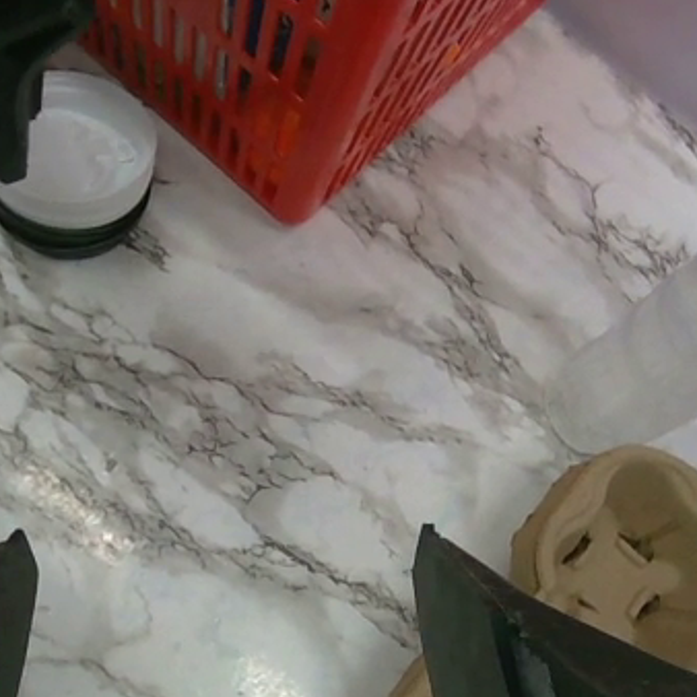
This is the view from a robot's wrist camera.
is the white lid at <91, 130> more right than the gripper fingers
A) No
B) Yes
A
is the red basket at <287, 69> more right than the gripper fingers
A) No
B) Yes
B
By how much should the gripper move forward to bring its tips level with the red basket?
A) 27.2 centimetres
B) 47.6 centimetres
A
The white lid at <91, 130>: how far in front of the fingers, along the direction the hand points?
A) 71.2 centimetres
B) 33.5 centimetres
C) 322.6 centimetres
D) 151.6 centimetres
B
